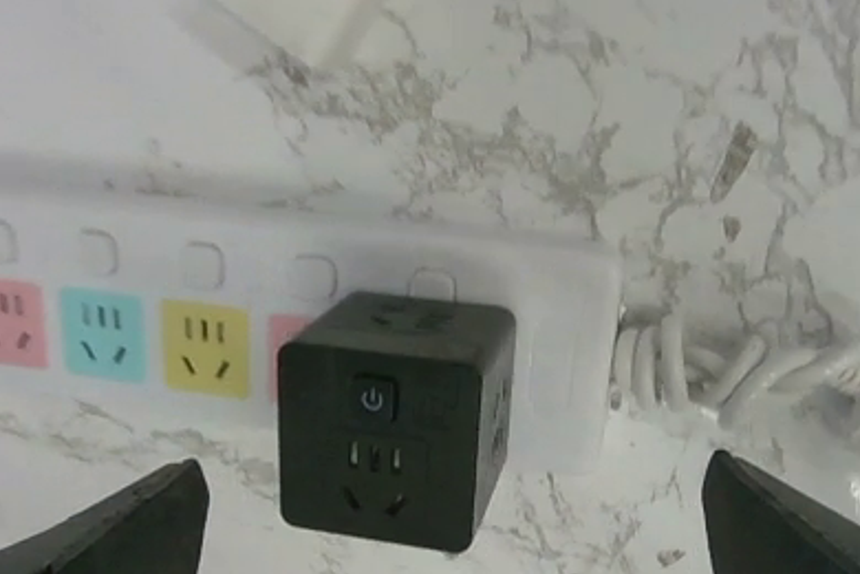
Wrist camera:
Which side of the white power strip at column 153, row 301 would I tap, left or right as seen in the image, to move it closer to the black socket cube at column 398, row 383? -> Left
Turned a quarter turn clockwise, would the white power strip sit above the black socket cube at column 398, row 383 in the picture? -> Yes
